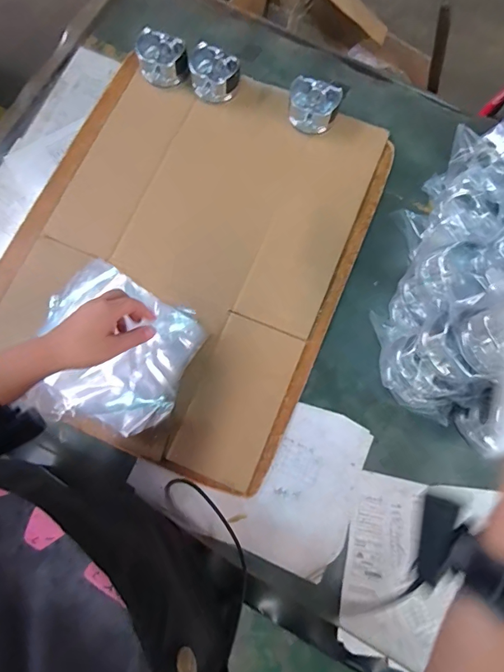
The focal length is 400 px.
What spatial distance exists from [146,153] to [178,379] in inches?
15.39

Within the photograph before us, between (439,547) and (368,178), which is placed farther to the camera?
(368,178)

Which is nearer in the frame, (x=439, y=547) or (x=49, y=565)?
(x=49, y=565)

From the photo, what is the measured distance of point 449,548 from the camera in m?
0.292

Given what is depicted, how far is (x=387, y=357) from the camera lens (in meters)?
0.574

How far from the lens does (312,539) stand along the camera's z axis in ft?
1.770

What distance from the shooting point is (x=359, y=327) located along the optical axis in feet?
2.008

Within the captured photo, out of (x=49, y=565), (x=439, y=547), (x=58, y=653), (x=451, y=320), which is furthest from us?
(x=451, y=320)

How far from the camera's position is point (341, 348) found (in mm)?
604

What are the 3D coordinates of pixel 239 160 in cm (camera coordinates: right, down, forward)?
(-2.1, -29.6, 67.3)

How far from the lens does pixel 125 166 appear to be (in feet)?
2.200

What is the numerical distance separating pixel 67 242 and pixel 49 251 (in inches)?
1.21

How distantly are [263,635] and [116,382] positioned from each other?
1089 millimetres

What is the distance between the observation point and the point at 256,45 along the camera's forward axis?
0.715 metres

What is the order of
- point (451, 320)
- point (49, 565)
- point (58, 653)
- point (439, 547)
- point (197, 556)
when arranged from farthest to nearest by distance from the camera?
point (197, 556)
point (451, 320)
point (439, 547)
point (49, 565)
point (58, 653)

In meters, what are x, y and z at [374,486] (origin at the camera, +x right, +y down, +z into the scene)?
(0.170, 0.208, 0.552)

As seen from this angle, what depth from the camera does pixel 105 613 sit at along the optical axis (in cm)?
20.6

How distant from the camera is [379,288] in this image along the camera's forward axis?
0.617 m

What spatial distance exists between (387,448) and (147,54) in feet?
2.465

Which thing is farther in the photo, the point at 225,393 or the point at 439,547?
the point at 225,393

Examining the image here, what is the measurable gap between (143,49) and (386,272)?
1.831ft

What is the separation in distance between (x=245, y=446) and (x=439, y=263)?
1.134ft

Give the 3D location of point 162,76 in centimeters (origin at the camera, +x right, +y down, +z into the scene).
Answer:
(-15.2, -44.2, 67.8)
